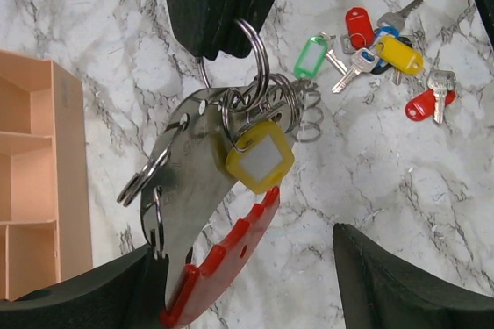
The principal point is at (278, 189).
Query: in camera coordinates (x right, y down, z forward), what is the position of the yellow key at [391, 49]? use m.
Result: (0.106, -0.132, 0.322)
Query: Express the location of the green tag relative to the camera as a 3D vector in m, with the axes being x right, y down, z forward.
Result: (0.033, -0.131, 0.340)
